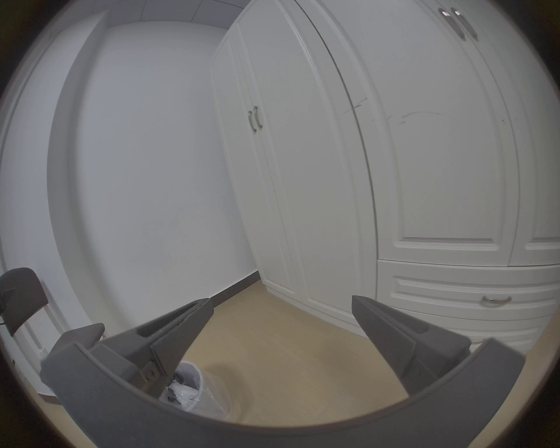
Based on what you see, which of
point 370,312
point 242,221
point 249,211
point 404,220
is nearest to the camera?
point 370,312

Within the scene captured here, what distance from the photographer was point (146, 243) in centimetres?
75.0

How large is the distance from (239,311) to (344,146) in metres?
1.113

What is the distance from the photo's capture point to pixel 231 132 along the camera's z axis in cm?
76.0

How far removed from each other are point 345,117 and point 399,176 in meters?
0.212

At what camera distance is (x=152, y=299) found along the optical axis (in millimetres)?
749

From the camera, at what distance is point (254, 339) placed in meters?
0.701

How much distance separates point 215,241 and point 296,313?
29.58 inches

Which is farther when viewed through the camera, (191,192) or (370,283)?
(191,192)

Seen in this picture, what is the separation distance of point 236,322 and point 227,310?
0.166 metres

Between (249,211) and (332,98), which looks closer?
(332,98)

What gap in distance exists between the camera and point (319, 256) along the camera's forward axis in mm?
590

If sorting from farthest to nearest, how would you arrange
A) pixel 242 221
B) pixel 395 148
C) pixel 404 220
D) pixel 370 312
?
1. pixel 242 221
2. pixel 404 220
3. pixel 395 148
4. pixel 370 312

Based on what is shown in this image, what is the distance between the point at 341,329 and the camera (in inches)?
25.02

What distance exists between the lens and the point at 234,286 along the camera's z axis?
115.3 centimetres

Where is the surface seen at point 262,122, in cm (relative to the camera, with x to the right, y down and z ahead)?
(-7.3, -43.4, 56.8)

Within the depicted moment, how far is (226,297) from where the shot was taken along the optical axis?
1105mm

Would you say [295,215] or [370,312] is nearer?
[370,312]

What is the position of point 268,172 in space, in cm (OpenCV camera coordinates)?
(-5.1, -23.1, 65.0)

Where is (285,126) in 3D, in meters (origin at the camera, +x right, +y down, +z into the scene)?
(0.020, -0.360, 0.496)

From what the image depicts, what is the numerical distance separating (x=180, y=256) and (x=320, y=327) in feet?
3.179

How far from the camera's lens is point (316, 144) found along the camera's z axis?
0.437m

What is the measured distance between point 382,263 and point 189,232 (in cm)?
108.1
